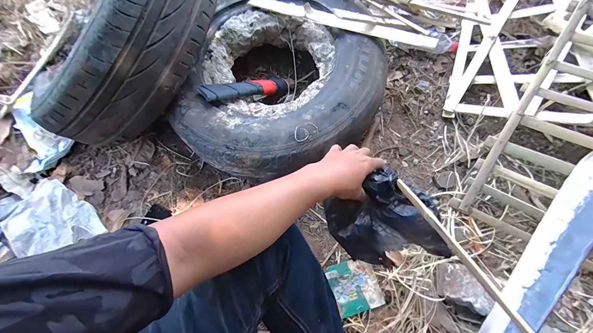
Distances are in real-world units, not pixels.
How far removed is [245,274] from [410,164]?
56.9 centimetres

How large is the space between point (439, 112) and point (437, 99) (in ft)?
0.15

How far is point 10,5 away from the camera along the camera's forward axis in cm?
101.2

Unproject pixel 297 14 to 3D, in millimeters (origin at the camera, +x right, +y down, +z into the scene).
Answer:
(3, -428, 772)

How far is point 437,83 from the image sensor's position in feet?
2.81

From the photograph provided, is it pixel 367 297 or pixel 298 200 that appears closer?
pixel 298 200

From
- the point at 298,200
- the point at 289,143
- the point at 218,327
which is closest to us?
the point at 298,200

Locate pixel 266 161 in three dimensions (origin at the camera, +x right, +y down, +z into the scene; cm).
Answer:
(-6.3, -1.1, 58.4)

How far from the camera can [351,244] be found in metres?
0.50

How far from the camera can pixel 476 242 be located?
67.7cm

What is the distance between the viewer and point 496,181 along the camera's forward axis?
29.00 inches

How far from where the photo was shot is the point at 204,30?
23.67 inches

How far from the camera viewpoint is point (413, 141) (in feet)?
2.60

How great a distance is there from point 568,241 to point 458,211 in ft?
1.63

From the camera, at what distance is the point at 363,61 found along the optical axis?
636mm

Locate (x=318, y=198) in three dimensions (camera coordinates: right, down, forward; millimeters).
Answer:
(30, 44, 372)

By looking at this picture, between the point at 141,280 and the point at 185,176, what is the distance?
0.58 m

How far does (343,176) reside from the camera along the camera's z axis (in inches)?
15.47

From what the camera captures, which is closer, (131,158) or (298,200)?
(298,200)

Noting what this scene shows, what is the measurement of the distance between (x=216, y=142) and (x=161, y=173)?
0.984ft

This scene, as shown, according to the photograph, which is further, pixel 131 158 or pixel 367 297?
pixel 131 158

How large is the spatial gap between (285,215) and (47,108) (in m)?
0.56

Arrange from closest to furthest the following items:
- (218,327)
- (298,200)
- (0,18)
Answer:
1. (298,200)
2. (218,327)
3. (0,18)
